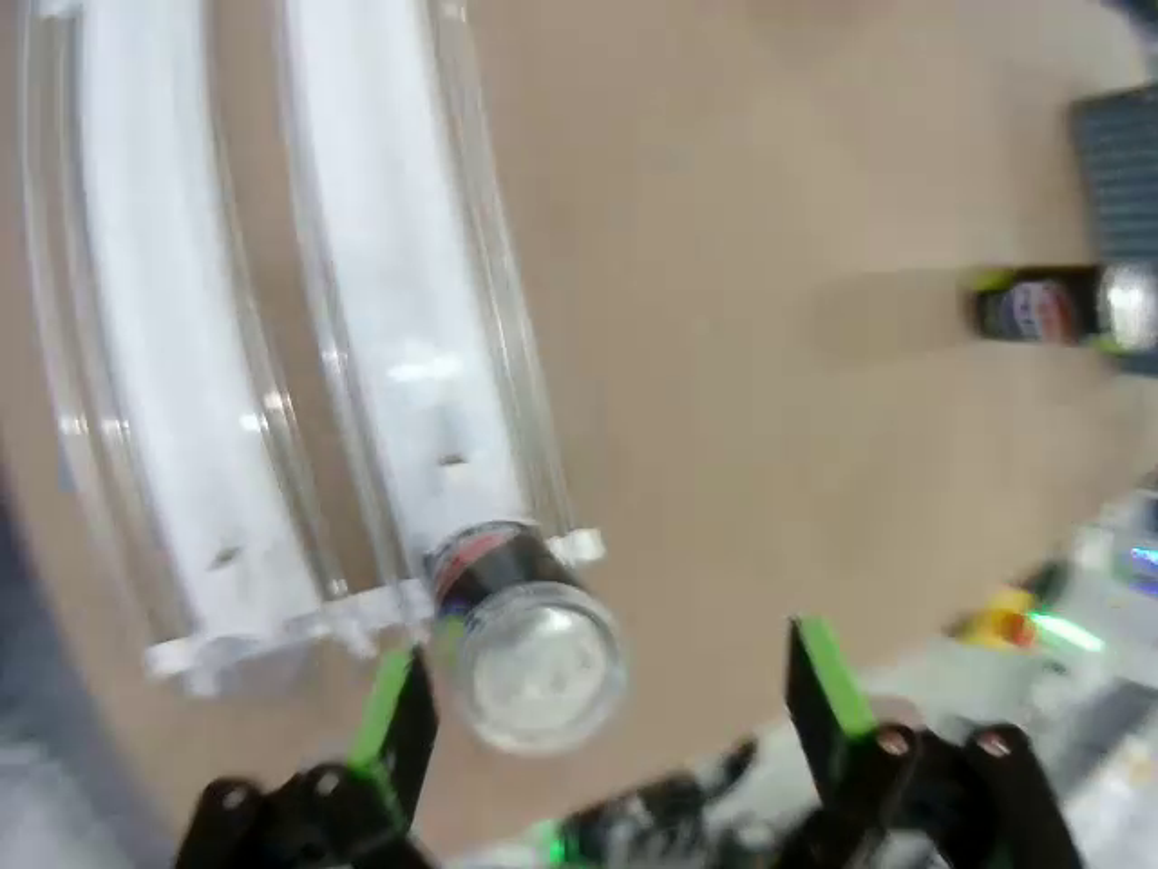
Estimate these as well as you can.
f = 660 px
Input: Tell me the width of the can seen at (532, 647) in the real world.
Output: 4.9 centimeters
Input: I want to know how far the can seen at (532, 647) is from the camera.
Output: 19.1 centimeters
